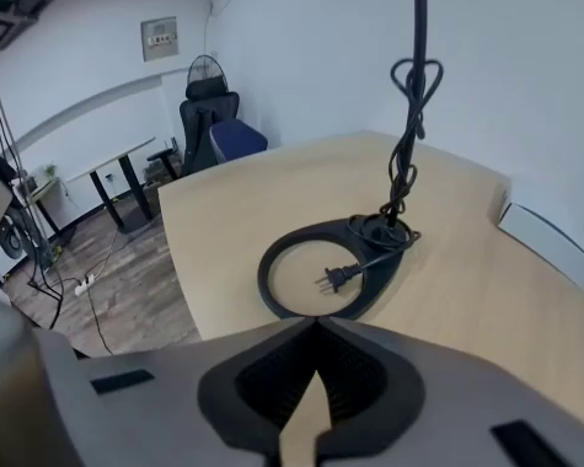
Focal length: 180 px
Q: The spot at <263, 92>: less than 83 in from camera?
A: yes
Q: Is the spot at <448, 310> located more distant from the camera compared to the spot at <253, 101>?
A: no
Q: does the spot at <247, 270> sit further than 17 in away from the lens
A: no
Q: the depth at the spot at <471, 235>?
A: ~9 in
